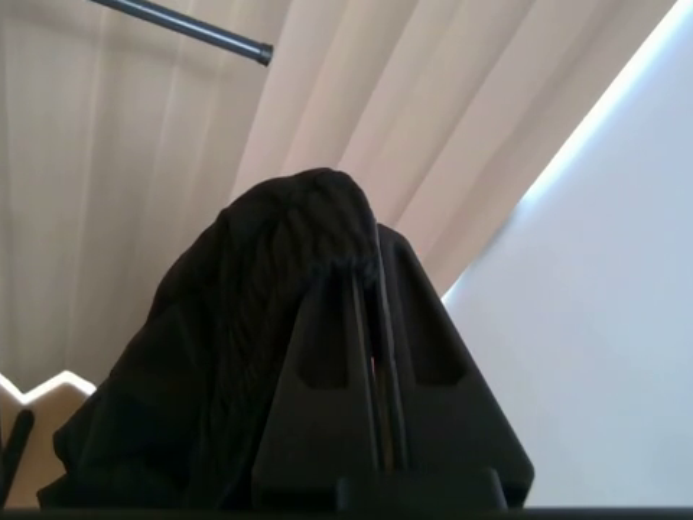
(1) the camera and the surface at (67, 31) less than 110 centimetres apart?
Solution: Yes.
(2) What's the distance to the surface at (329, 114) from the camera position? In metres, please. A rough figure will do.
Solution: 0.88 metres.
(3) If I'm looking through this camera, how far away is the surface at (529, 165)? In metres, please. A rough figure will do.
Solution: 1.05 metres.
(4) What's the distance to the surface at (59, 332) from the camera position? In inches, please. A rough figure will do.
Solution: 46 inches.
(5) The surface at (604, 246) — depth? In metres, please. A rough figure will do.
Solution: 0.90 metres.
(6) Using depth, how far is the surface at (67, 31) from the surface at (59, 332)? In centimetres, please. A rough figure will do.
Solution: 78 centimetres.
